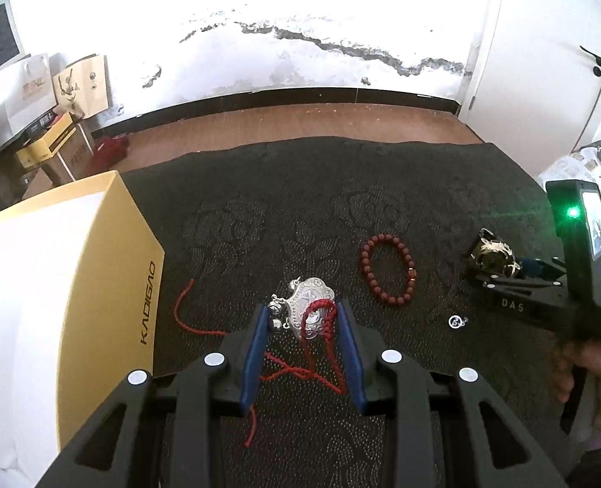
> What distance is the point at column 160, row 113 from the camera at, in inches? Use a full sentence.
Looking through the camera, the point at column 160, row 113 is about 46.6 in away.
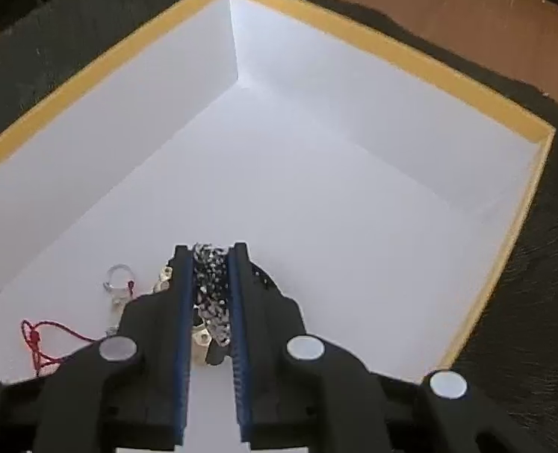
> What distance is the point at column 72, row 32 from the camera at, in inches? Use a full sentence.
Looking through the camera, the point at column 72, row 32 is about 16.3 in away.
